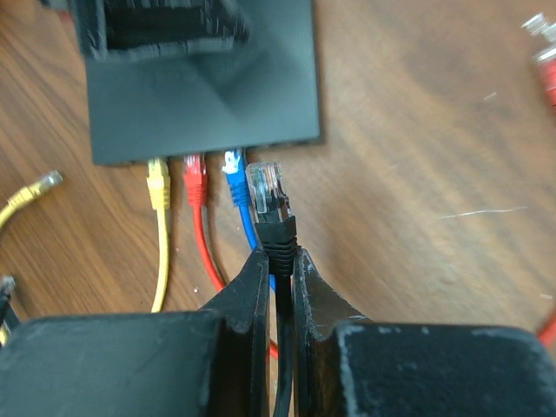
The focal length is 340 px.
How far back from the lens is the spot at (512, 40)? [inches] 8
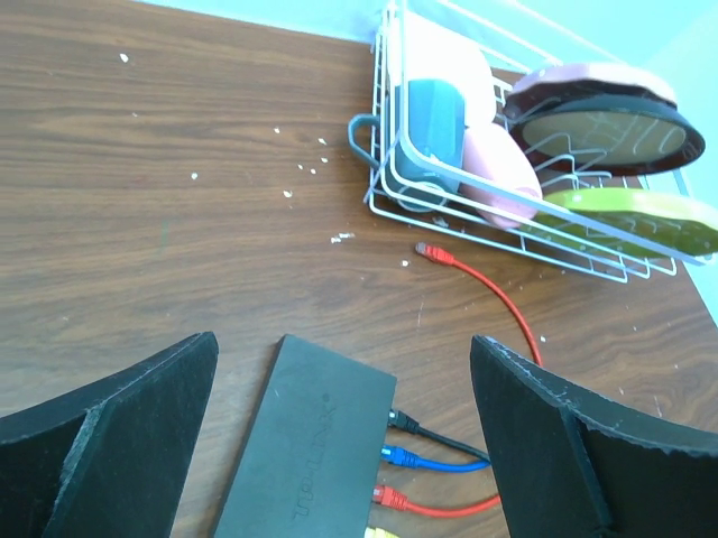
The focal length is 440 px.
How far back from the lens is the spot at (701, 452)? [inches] 2
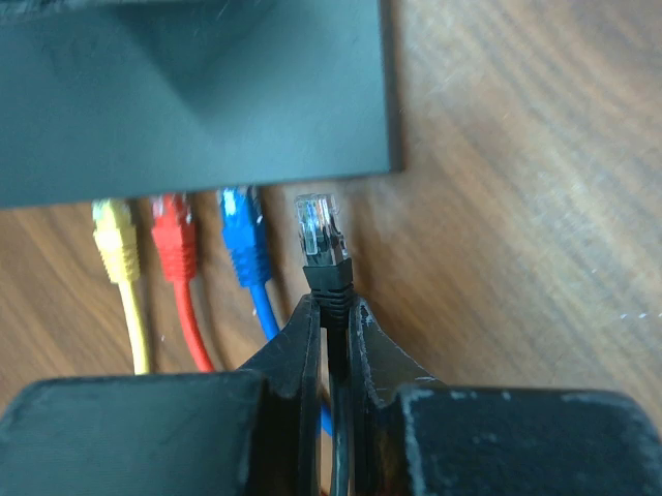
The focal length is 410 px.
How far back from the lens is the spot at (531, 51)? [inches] 5
